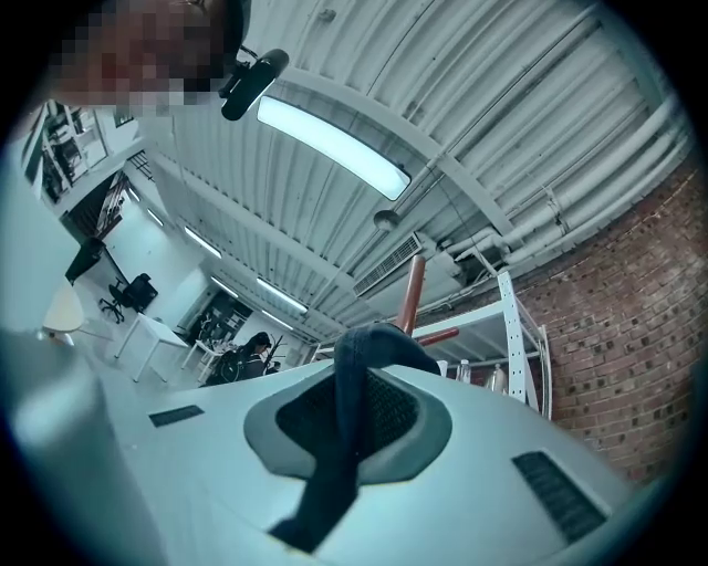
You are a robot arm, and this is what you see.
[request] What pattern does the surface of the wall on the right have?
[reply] Rows of reddish-brown bricks
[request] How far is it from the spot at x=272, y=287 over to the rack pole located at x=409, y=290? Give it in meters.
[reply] 3.36 m
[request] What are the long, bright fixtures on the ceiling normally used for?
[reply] Lighting the room
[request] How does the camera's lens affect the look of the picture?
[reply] It gives a strongly curved, fisheye view with dark corners.
